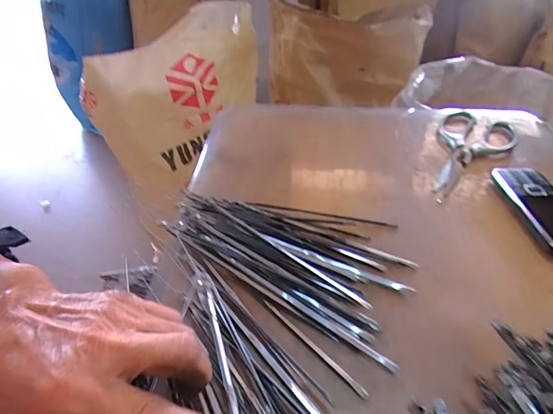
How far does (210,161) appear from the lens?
45.5 centimetres

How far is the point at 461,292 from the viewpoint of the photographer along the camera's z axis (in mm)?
307

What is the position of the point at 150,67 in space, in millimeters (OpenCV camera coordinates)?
(-248, -275, 702)

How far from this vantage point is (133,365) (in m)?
0.184

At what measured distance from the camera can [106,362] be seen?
18.1 cm

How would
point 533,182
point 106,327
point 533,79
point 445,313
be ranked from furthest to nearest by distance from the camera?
1. point 533,79
2. point 533,182
3. point 445,313
4. point 106,327

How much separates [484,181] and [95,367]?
0.425m

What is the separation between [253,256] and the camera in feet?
1.036

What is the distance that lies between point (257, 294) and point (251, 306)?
0.010m

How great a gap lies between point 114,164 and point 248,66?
118.7 centimetres

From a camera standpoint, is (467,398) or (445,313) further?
(445,313)

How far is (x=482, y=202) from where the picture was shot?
39.2 cm

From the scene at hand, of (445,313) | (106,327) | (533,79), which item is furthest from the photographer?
(533,79)

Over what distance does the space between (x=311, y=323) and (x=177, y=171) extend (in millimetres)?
618

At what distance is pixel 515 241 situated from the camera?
1.139 ft

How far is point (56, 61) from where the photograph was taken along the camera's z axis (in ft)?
5.270

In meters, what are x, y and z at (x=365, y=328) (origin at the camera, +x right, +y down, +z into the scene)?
(0.068, 0.093, 0.272)

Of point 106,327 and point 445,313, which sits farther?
point 445,313

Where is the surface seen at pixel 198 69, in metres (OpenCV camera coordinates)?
(-0.162, -0.286, 0.739)

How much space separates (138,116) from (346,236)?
0.566 meters

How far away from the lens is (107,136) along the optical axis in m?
0.760

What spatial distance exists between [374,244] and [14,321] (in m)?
0.280

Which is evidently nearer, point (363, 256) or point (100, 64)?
point (363, 256)
